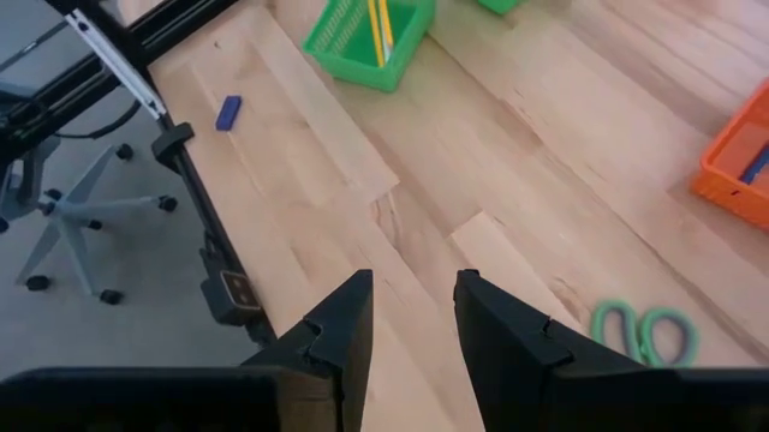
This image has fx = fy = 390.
Q: Would a gripper entering from the right border of the photo reach the green-handled scissors sooner than one entering from the left border?
A: yes
Q: If you pull the green-handled scissors toward the centre of the photo, on which side of it are you, right or left?
A: left
